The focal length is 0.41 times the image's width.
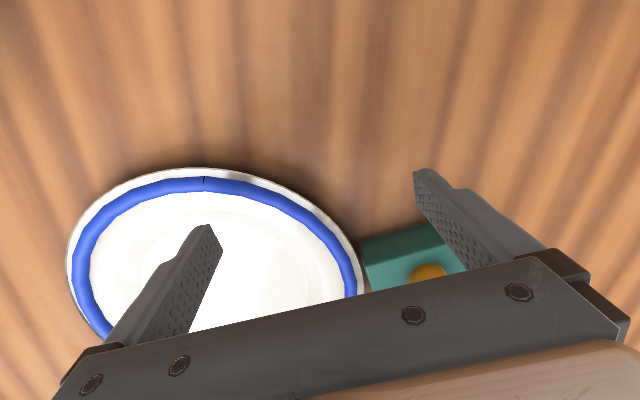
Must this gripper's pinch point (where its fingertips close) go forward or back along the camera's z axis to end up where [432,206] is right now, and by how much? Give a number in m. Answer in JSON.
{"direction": "back", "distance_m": 0.030}

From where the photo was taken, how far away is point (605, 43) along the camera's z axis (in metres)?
0.161

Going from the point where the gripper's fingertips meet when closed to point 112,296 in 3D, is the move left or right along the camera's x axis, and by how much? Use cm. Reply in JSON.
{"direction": "left", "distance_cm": 15.4}

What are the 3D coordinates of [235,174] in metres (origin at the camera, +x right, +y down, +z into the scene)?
(-0.051, -0.016, 0.170)

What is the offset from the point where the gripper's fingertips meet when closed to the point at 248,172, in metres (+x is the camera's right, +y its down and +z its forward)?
(-0.044, -0.026, 0.036)

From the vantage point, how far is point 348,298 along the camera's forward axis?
0.064 meters

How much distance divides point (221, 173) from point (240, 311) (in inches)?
5.19

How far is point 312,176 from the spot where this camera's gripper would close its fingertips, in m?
0.045

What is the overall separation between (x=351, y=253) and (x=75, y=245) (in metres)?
0.188

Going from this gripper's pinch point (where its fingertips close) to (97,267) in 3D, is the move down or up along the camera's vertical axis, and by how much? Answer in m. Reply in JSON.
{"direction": "down", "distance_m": 0.041}

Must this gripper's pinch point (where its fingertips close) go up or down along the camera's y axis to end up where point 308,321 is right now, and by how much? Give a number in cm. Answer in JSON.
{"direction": "down", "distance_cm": 1.9}

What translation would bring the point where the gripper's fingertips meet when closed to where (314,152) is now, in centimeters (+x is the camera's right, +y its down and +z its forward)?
(0.0, -3.9, 3.1)

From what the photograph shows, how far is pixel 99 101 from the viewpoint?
0.541 feet

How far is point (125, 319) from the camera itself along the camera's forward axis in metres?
0.097

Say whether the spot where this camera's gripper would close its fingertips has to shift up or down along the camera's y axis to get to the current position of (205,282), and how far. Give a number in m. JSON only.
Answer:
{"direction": "down", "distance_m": 0.032}

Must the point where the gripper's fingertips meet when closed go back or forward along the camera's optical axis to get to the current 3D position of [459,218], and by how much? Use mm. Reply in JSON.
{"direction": "back", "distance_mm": 52}

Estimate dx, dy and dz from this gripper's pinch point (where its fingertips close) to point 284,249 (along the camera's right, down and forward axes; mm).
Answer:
(-23, 30, 59)

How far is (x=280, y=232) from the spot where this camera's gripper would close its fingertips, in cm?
5.0

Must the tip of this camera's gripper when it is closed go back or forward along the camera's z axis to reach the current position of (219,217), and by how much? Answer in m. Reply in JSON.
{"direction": "forward", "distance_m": 0.040}

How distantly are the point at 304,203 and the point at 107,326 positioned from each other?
19.0 cm
